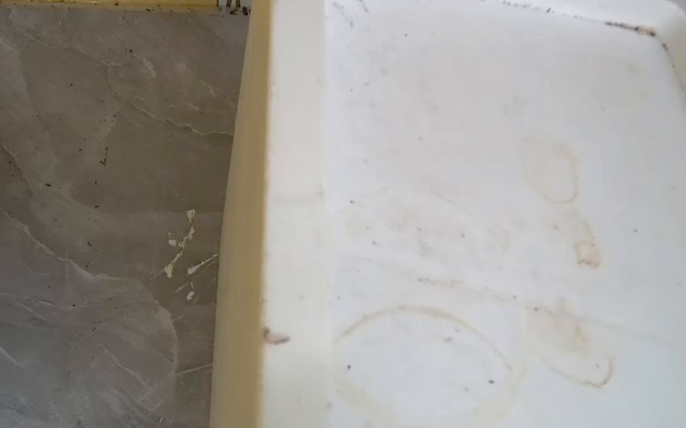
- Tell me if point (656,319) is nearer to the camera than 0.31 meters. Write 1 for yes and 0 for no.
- 1
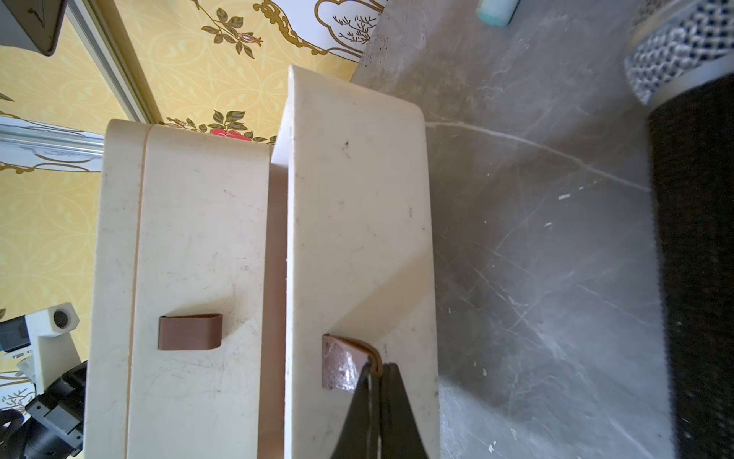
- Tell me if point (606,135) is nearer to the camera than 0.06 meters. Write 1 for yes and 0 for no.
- 0
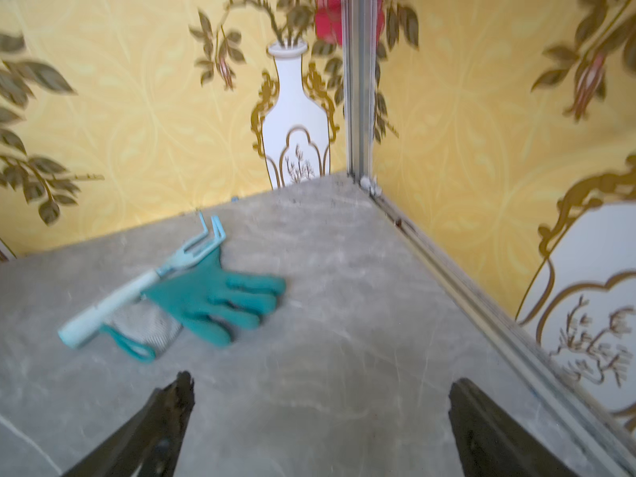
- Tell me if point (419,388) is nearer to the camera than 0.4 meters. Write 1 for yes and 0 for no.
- 1
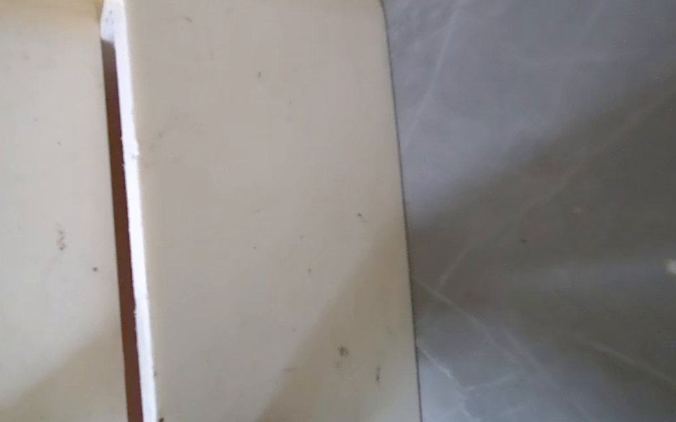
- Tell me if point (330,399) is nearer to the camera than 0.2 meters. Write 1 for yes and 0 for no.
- 1
